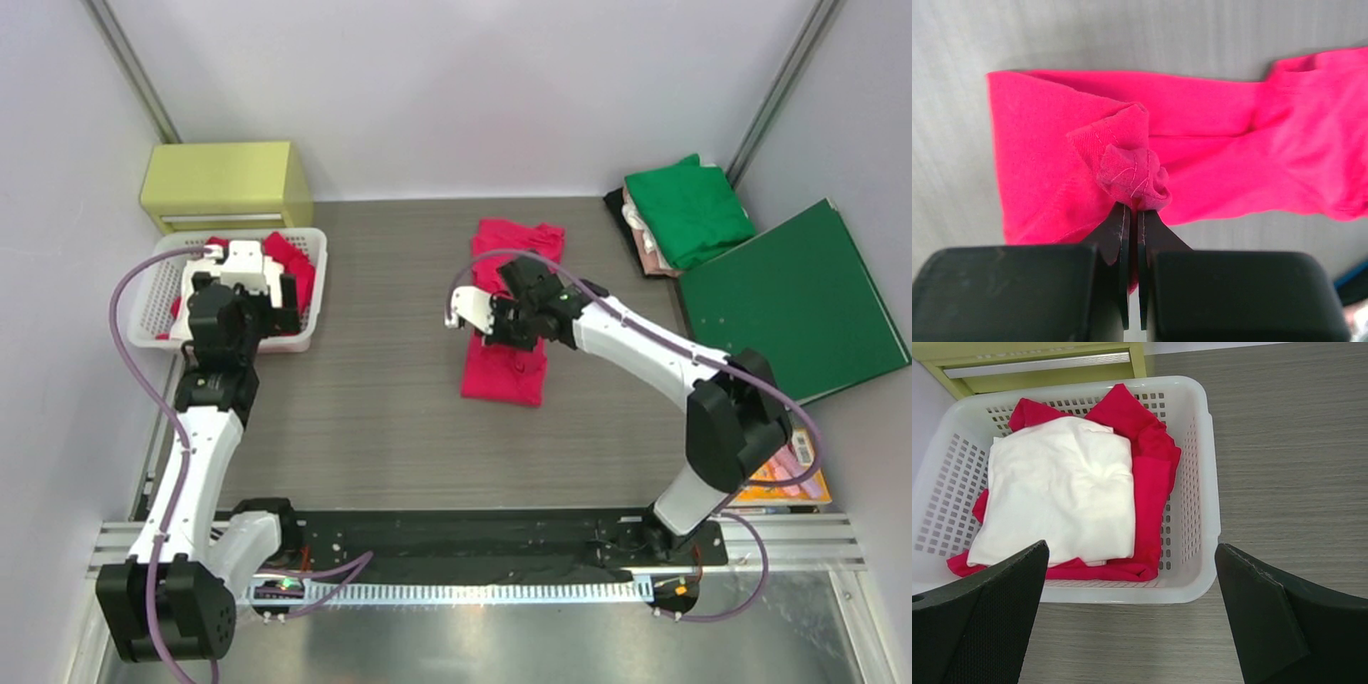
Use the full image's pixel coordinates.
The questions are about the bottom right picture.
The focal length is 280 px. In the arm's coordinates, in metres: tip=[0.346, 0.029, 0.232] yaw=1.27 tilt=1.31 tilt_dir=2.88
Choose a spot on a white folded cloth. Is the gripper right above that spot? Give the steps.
White folded cloth: at (1062, 492)
Spot straight below the gripper: (1153, 586)
Error right in the picture ≈ -0.111 m
Error up in the picture ≈ 0.123 m
Picture right, in the arm's axes = (cos(yaw), sin(yaw)) = (cos(1.27), sin(1.27)) = (0.296, 0.955)
Picture up, in the arm's axes = (-sin(yaw), cos(yaw)) = (-0.955, 0.296)
Move = error right × picture right + error up × picture up = -0.111 × (0.296, 0.955) + 0.123 × (-0.955, 0.296) = (-0.150, -0.070) m
Target = tip + move = (0.346, 0.029) + (-0.150, -0.070) = (0.196, -0.041) m
Distance to move = √((-0.150)² + (-0.070)²) = 0.166 m
Lined up (within 0.02 m)? 0.166 ≥ 0.02, so no
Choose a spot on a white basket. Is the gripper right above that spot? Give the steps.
White basket: at (1197, 578)
Spot straight below the gripper: (1153, 586)
Error right in the picture ≈ 0.039 m
Error up in the picture ≈ 0.006 m
Picture right, in the arm's axes = (cos(yaw), sin(yaw)) = (cos(1.27), sin(1.27)) = (0.296, 0.955)
Picture up, in the arm's axes = (-sin(yaw), cos(yaw)) = (-0.955, 0.296)
Move = error right × picture right + error up × picture up = 0.039 × (0.296, 0.955) + 0.006 × (-0.955, 0.296) = (0.006, 0.039) m
Target = tip + move = (0.346, 0.029) + (0.006, 0.039) = (0.352, 0.068) m
Distance to move = √(0.006² + 0.039²) = 0.039 m
Lined up (within 0.02 m)? 0.039 ≥ 0.02, so no
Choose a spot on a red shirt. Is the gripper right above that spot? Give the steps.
Red shirt: at (1151, 478)
Spot straight below the gripper: (1153, 586)
Error right in the picture ≈ -0.004 m
Error up in the picture ≈ 0.141 m
Picture right, in the arm's axes = (cos(yaw), sin(yaw)) = (cos(1.27), sin(1.27)) = (0.296, 0.955)
Picture up, in the arm's axes = (-sin(yaw), cos(yaw)) = (-0.955, 0.296)
Move = error right × picture right + error up × picture up = -0.004 × (0.296, 0.955) + 0.141 × (-0.955, 0.296) = (-0.136, 0.038) m
Target = tip + move = (0.346, 0.029) + (-0.136, 0.038) = (0.210, 0.067) m
Distance to move = √((-0.136)² + 0.038²) = 0.141 m
Lined up (within 0.02 m)? 0.141 ≥ 0.02, so no
